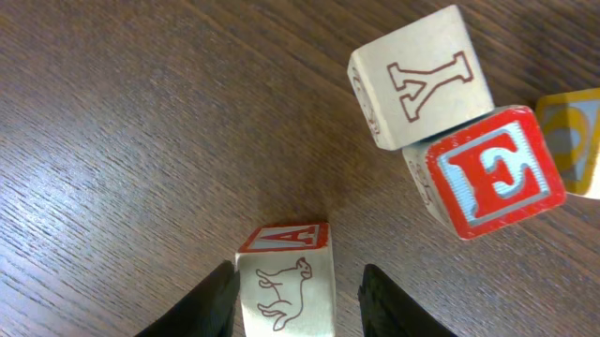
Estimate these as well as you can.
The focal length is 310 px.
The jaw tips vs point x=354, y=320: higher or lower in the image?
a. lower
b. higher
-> b
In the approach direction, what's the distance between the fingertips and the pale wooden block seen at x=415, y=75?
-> 1.4 cm
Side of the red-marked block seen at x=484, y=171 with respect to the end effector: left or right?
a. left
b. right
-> b
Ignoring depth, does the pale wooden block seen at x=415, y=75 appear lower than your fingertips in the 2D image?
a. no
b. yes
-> a
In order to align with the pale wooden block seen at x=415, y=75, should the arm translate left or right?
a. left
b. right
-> b
